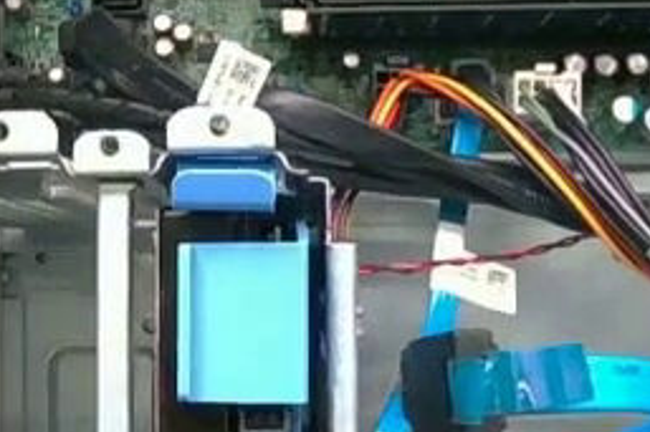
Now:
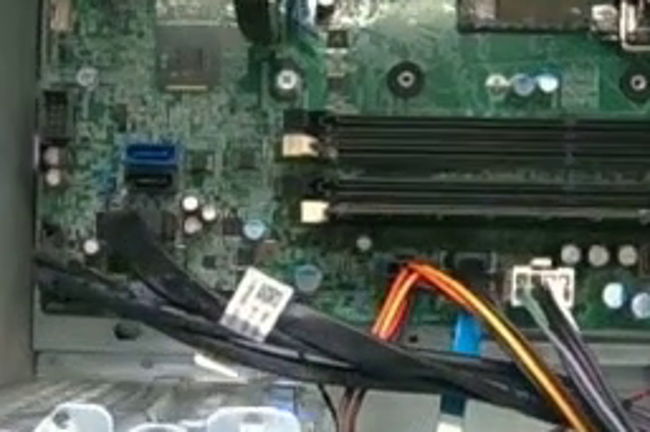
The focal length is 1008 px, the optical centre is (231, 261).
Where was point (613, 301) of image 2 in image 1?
[624, 115]
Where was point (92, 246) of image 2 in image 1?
[56, 73]
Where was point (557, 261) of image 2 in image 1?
[562, 68]
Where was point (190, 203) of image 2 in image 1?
[162, 22]
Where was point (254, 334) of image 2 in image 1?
hidden
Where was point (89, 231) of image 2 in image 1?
[54, 61]
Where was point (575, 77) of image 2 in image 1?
out of view
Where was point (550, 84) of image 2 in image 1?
out of view
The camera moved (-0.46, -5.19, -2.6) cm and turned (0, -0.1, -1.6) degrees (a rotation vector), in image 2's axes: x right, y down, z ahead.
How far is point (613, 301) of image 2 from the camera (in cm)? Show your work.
Match in image 1: (624, 115)
Lens distortion: small
Without the rotation = (624, 115) rotated by (0, 0.1, 1.6) degrees = (630, 126)
Parallax in y = 126 - 301 = -175 px
Pixels from centre = 126 - 261 = -135 px
Depth = (focal length * move down - pixels from centre * move ahead) / parallax = (1008 * (-5.19) - (-135) * (-2.6)) / (-175) = (-5231.52 - 351) / (-175) = -5582.52 / (-175) = 31.9 cm
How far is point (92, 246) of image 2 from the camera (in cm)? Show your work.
Match in image 1: (56, 73)
Lens distortion: small
Without the rotation = (56, 73) rotated by (0, 0.1, 1.6) degrees = (63, 68)
Parallax in y = 68 - 246 = -178 px
Pixels from centre = 68 - 261 = -193 px
Depth = (focal length * move down - pixels from centre * move ahead) / parallax = (1008 * (-5.19) - (-193) * (-2.6)) / (-178) = (-5231.52 - 501.8) / (-178) = -5733.32 / (-178) = 32.2 cm
